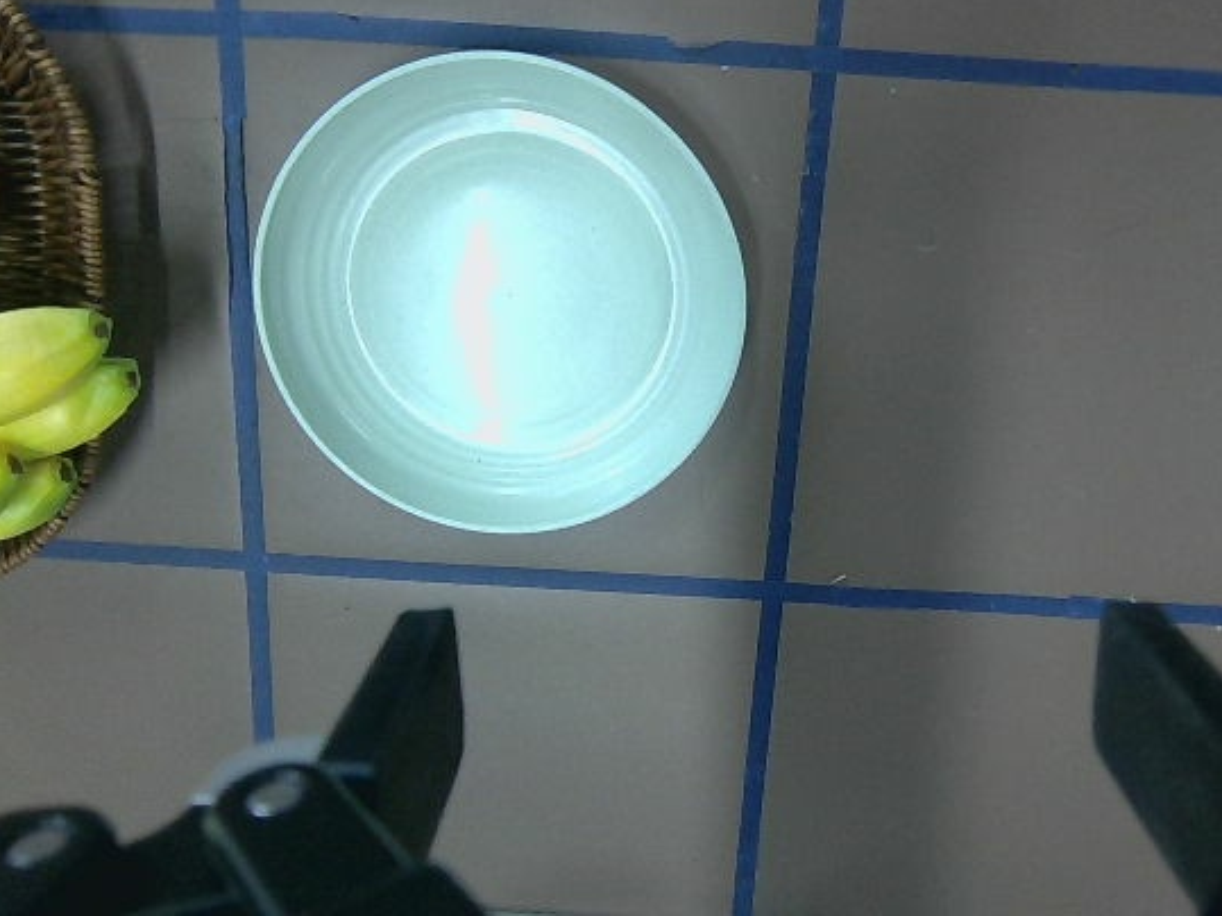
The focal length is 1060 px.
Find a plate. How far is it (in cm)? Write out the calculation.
Pixel: (504, 304)
Edges: (255, 292), (744, 292)
Size in the image = 744 - 255 = 489 px
True size: about 19.7 cm
Depth = focal length * true size / size in the image = 1060 * 19.7 / 489 = 42.7 cm
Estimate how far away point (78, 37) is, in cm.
42.2
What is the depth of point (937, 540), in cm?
48.2
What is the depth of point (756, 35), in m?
0.422
